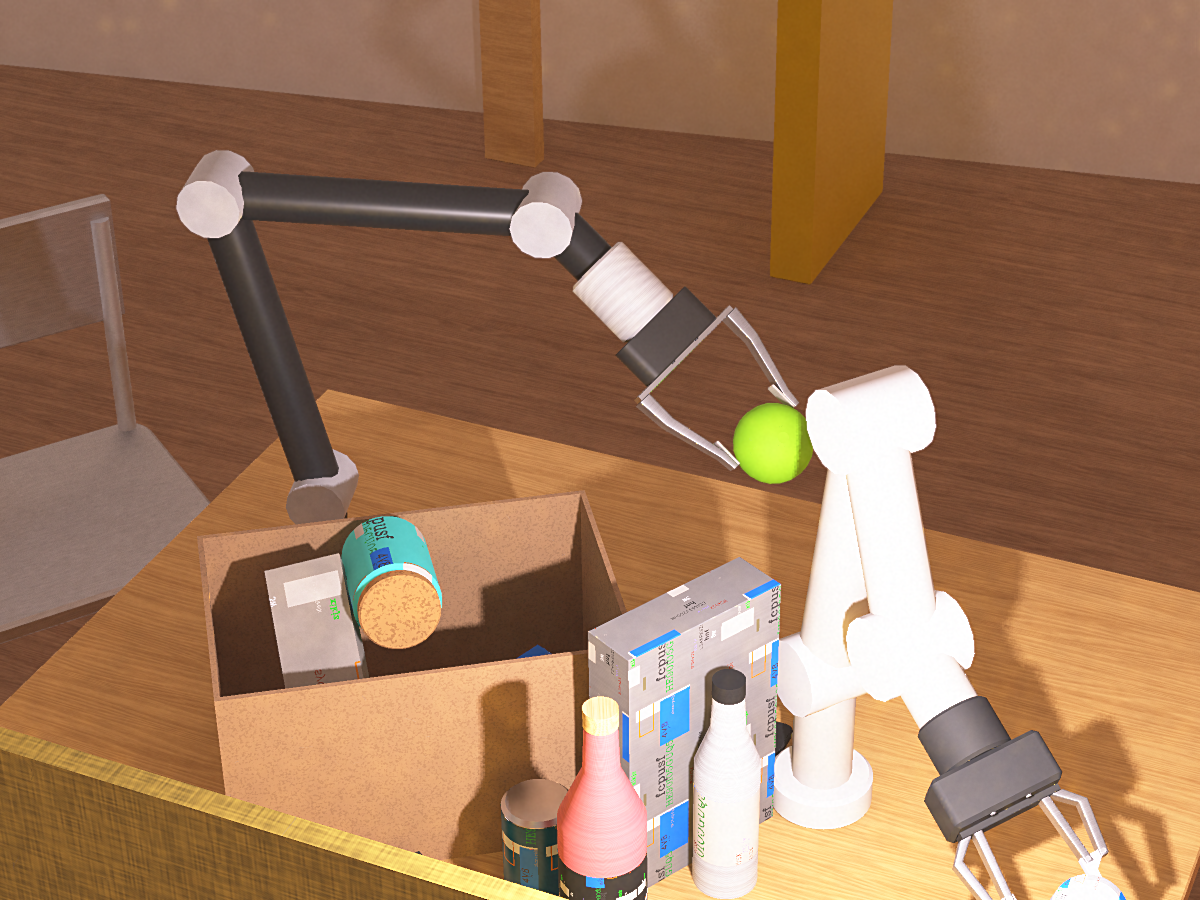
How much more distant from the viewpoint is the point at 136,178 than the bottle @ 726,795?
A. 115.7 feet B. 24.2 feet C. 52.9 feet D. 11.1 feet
D. 11.1 feet
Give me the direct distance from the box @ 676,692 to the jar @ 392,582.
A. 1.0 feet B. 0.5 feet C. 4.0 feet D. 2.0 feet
A. 1.0 feet
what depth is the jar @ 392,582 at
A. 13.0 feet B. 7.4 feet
B. 7.4 feet
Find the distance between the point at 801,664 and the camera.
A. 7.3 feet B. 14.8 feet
A. 7.3 feet
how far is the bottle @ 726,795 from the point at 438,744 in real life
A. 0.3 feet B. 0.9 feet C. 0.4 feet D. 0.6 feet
B. 0.9 feet
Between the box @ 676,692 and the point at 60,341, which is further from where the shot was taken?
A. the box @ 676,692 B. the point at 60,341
B. the point at 60,341
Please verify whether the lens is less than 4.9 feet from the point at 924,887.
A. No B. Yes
A. No
